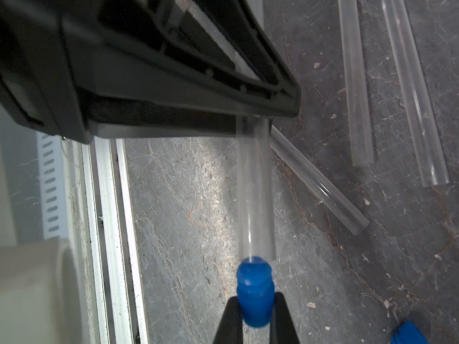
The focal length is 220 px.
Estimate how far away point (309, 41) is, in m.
0.199
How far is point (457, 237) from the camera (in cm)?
15.7
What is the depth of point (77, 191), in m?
0.256
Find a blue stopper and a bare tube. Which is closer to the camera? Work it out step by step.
Blue stopper: pixel (256, 289), depth ≈ 8.4 cm
Bare tube: pixel (433, 172), depth ≈ 16.0 cm
Compare the depths: 8.4 < 16.0
Closer to the camera: blue stopper
